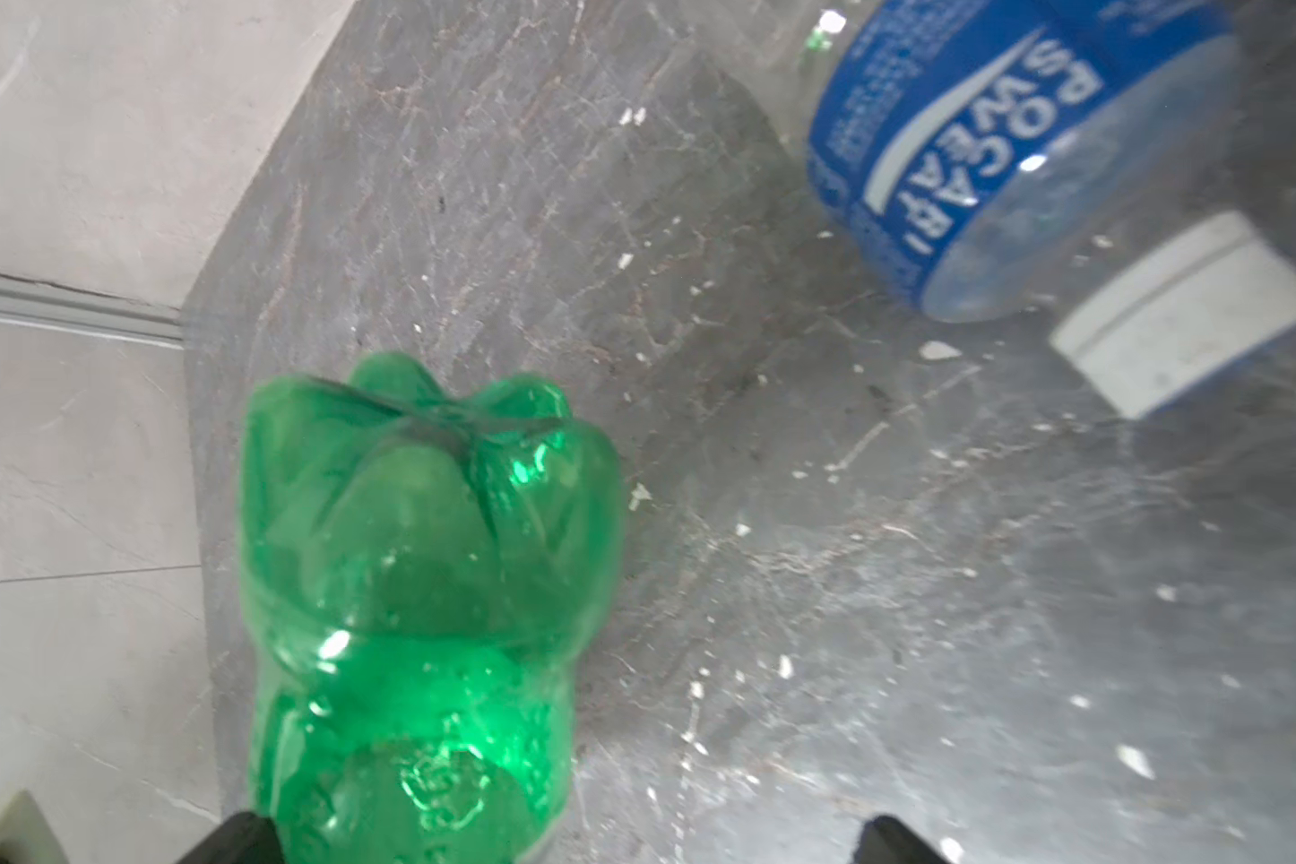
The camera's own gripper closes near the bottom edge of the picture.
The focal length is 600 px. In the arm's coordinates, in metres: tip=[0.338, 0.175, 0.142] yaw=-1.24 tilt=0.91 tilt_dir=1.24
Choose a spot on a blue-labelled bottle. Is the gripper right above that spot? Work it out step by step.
Blue-labelled bottle: pixel (980, 145)
Spot straight below the gripper: (855, 681)
Error right in the picture: about 0.047 m
Error up in the picture: about 0.111 m
Picture right, in the arm's axes = (cos(yaw), sin(yaw)) = (cos(-1.24), sin(-1.24)) = (0.325, -0.946)
Picture up, in the arm's axes = (-sin(yaw), cos(yaw)) = (0.946, 0.325)
Move = error right * picture right + error up * picture up = 0.047 * (0.325, -0.946) + 0.111 * (0.946, 0.325) = (0.120, -0.008) m
Target = tip + move = (0.338, 0.175) + (0.120, -0.008) = (0.458, 0.167) m
Length of the move = sqrt(0.120^2 + (-0.008)^2) = 0.120 m
Lined up (within 0.02 m)? 0.120 >= 0.02, so no
